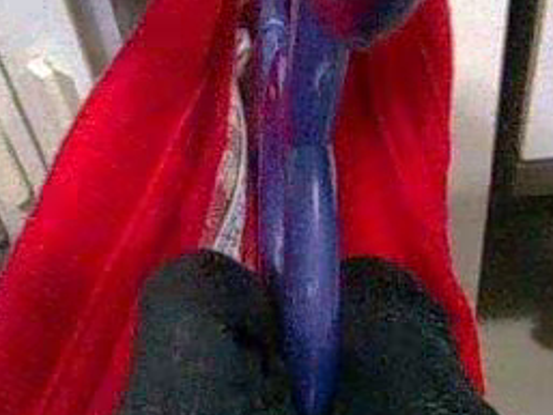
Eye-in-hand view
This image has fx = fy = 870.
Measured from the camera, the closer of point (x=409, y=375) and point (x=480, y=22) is point (x=409, y=375).
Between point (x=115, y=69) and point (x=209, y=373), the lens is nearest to point (x=209, y=373).
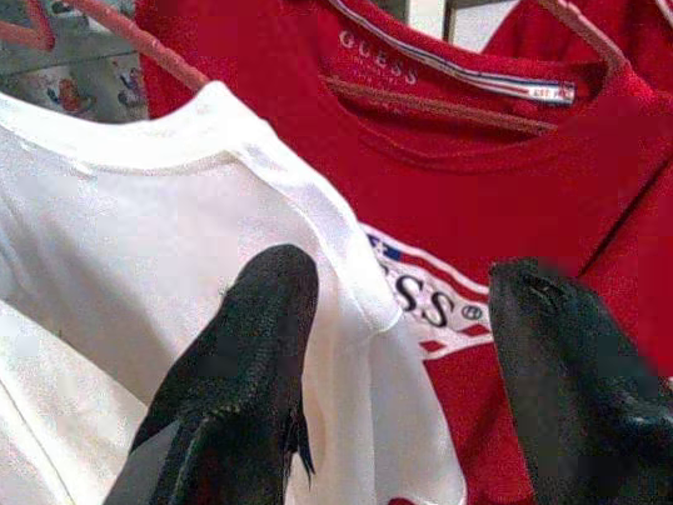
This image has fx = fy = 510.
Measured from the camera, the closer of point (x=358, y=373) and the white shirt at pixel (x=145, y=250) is point (x=358, y=373).
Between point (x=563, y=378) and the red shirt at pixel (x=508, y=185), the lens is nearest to point (x=563, y=378).
